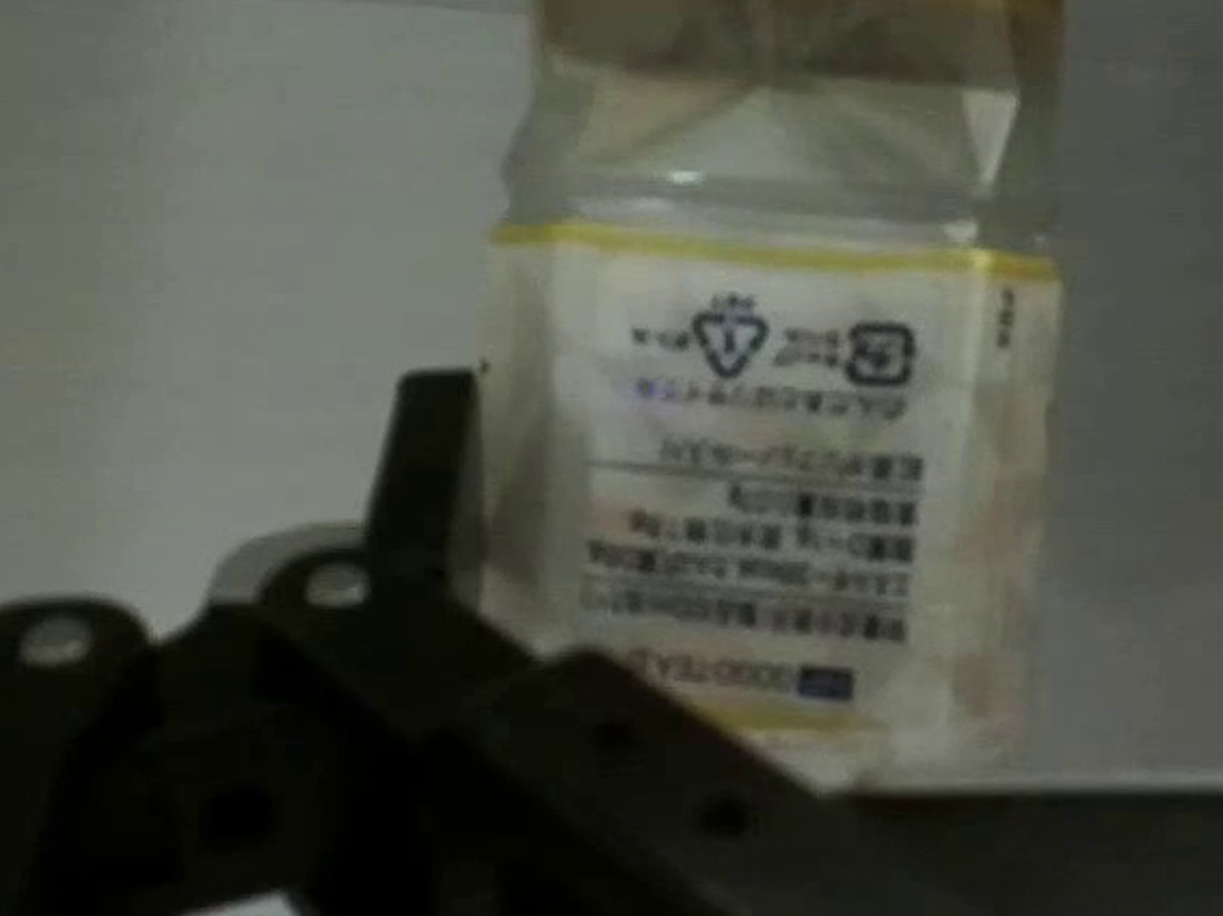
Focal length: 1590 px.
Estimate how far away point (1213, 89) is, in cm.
43.2
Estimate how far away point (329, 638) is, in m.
0.108
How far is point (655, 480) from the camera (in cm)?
14.7
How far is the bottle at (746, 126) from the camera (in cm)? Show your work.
Real size ≈ 5.1 cm
Edge pixels: (529, 105), (1043, 155)
Apparent size = √((1043 - 529)² + (155 - 105)²) = 516 px
Distance from the camera = focal length · real size / apparent size = 1590 · 5.1 / 516 = 15.7 cm
